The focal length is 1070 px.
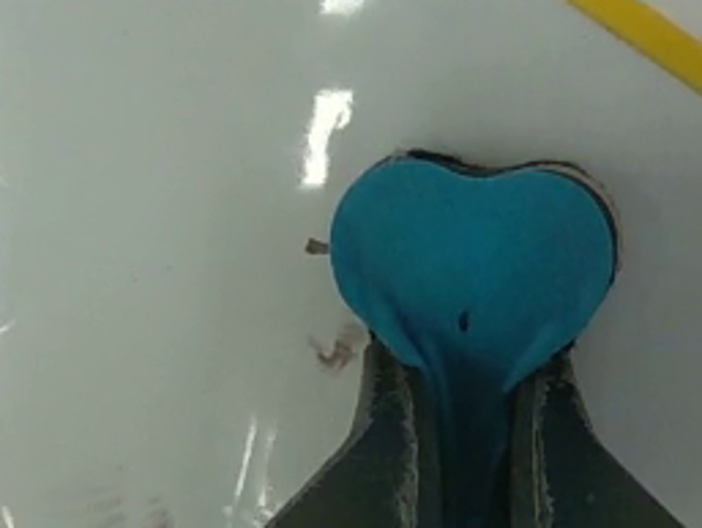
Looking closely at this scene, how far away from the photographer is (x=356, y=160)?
14.7cm

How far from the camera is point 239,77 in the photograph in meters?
0.146

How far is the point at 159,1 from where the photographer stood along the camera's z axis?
5.70 inches

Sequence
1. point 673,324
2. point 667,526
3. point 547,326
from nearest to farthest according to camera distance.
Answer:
point 667,526
point 547,326
point 673,324

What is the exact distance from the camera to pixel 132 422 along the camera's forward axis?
162 mm

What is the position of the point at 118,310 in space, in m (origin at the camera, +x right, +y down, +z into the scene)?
(-0.032, 0.006, 0.157)

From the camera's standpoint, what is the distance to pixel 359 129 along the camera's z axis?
14.6 cm

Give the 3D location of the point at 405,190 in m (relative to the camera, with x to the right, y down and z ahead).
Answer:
(0.007, -0.009, 0.128)

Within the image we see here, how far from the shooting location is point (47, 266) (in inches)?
6.14

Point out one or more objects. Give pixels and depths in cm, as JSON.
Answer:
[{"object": "blue eraser", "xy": [465, 264], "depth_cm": 12.6}]

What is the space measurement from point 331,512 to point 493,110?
0.222 ft

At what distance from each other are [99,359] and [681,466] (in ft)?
0.281

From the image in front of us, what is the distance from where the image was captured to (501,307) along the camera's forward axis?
12.5 centimetres

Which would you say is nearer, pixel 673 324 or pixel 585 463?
pixel 585 463

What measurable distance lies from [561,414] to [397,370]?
24 mm

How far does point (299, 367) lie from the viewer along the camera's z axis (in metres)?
0.158

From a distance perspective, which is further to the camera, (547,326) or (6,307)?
(6,307)
